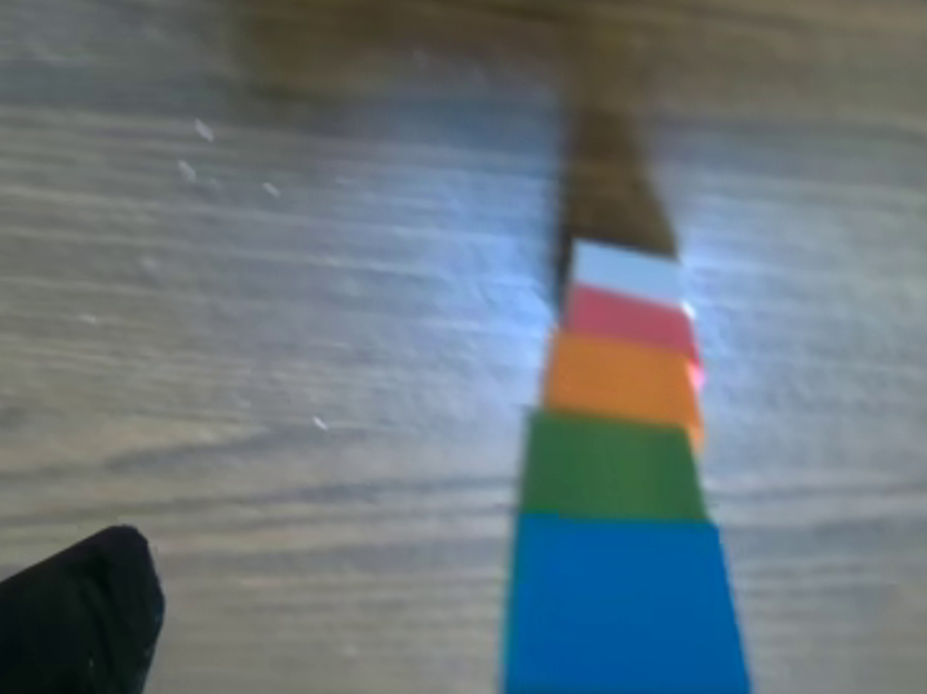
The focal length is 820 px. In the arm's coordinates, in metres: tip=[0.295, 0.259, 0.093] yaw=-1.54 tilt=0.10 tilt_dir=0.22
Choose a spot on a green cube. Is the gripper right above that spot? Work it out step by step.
Green cube: pixel (615, 467)
Where the gripper would land: (559, 533)
Error right in the image ≈ 0.008 m
Error up in the image ≈ 0.000 m
Image right, in the arm's axes = (cos(yaw), sin(yaw)) = (cos(-1.54), sin(-1.54)) = (0.031, -1.000)
Image up, in the arm's axes = (-sin(yaw), cos(yaw)) = (1.000, 0.031)
Move = error right × image right + error up × image up = 0.008 × (0.031, -1.000) + 0.000 × (1.000, 0.031) = (0.000, -0.008) m
Goal = tip + move = (0.295, 0.259) + (0.000, -0.008) = (0.295, 0.251) m
Distance to move = √(0.000² + (-0.008)²) = 0.008 m
Lined up (within 0.02 m)? 0.008 < 0.02, so yes
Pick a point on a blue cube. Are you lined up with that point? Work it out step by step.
Blue cube: pixel (625, 612)
Where the gripper would land: (559, 533)
Error right in the image ≈ 0.008 m
Error up in the image ≈ -0.004 m
Image right, in the arm's axes = (cos(yaw), sin(yaw)) = (cos(-1.54), sin(-1.54)) = (0.031, -1.000)
Image up, in the arm's axes = (-sin(yaw), cos(yaw)) = (1.000, 0.031)
Move = error right × image right + error up × image up = 0.008 × (0.031, -1.000) + (-0.004) × (1.000, 0.031) = (-0.004, -0.008) m
Goal = tip + move = (0.295, 0.259) + (-0.004, -0.008) = (0.291, 0.251) m
Distance to move = √((-0.004)² + (-0.008)²) = 0.009 m
Lined up (within 0.02 m)? 0.009 < 0.02, so yes
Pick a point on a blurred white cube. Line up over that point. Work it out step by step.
Blurred white cube: pixel (625, 266)
Where the gripper would land: (559, 533)
Error right in the image ≈ 0.012 m
Error up in the image ≈ 0.006 m
Image right, in the arm's axes = (cos(yaw), sin(yaw)) = (cos(-1.54), sin(-1.54)) = (0.031, -1.000)
Image up, in the arm's axes = (-sin(yaw), cos(yaw)) = (1.000, 0.031)
Move = error right × image right + error up × image up = 0.012 × (0.031, -1.000) + 0.006 × (1.000, 0.031) = (0.006, -0.012) m
Goal = tip + move = (0.295, 0.259) + (0.006, -0.012) = (0.301, 0.247) m
Distance to move = √(0.006² + (-0.012)²) = 0.013 m
Lined up before moving (within 0.02 m)? 0.013 < 0.02, so yes
